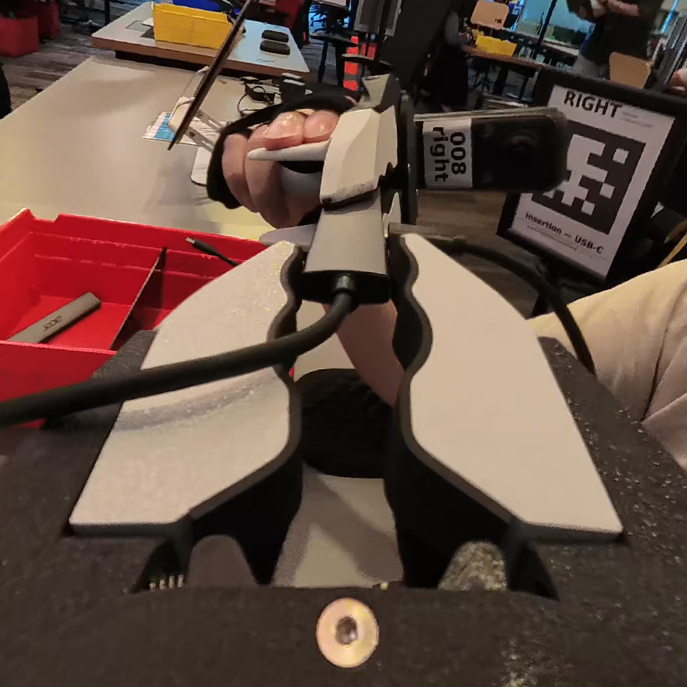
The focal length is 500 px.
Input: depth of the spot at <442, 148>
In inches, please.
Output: Maybe 11.0 in.
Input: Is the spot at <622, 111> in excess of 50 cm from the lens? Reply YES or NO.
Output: YES
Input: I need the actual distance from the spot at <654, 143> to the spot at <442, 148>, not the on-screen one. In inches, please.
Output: Best guess: 23.2 in.
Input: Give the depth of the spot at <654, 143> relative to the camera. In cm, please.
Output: 68.4 cm.
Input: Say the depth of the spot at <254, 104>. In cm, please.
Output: It's roughly 147.9 cm from the lens.
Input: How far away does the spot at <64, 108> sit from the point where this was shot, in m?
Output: I'd estimate 1.173 m.
